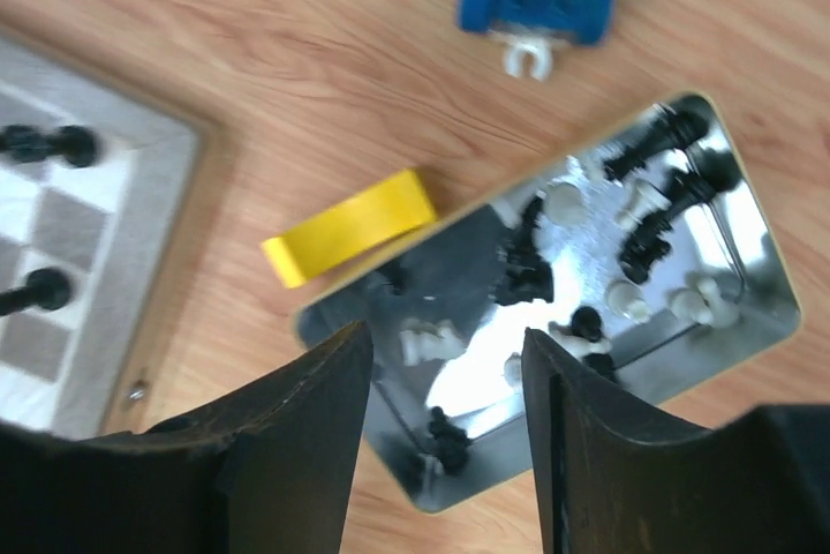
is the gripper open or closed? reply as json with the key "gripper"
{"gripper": "open"}
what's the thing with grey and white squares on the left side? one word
chessboard
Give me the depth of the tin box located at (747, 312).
Approx. 226 millimeters
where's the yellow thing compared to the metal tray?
right next to it, on the table
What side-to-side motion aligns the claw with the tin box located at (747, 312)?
Right: 136 millimeters
